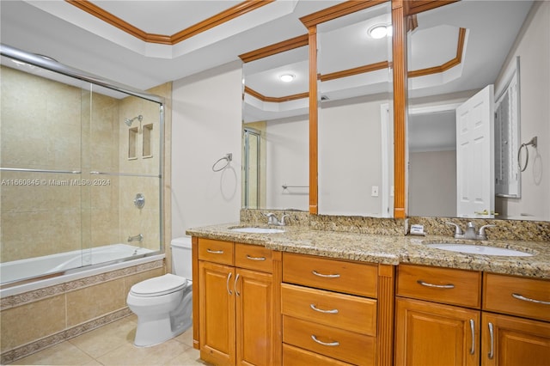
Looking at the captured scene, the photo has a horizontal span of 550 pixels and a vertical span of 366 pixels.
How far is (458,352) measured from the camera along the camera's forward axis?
1.08 metres

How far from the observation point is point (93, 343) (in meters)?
2.13

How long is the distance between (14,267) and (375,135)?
3.26 m

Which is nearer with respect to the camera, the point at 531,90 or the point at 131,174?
the point at 531,90

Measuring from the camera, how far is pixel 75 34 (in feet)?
6.81

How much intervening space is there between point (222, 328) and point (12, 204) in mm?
2191

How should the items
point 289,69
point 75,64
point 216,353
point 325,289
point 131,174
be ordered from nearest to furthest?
1. point 325,289
2. point 216,353
3. point 289,69
4. point 75,64
5. point 131,174

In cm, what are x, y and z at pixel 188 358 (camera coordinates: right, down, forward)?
(-61, 124, 192)

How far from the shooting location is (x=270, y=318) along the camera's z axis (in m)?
1.52

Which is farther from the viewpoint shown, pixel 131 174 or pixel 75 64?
pixel 131 174

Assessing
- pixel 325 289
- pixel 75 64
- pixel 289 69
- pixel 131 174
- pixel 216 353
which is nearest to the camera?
pixel 325 289

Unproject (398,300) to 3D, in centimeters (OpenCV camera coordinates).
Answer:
(54, 52, 120)

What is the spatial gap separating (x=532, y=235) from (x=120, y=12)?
9.97 feet

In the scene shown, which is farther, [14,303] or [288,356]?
[14,303]

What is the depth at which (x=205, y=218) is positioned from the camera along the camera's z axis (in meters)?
2.69

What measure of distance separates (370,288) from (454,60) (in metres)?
1.39

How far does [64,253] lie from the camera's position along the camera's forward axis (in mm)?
2797

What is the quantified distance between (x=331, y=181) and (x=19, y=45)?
2737mm

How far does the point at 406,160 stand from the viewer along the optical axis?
1662 mm

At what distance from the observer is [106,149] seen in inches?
119

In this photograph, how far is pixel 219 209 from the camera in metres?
2.59

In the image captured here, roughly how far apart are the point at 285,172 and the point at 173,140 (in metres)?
1.47

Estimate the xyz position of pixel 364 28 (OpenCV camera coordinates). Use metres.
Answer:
(0.58, -1.00, 1.77)
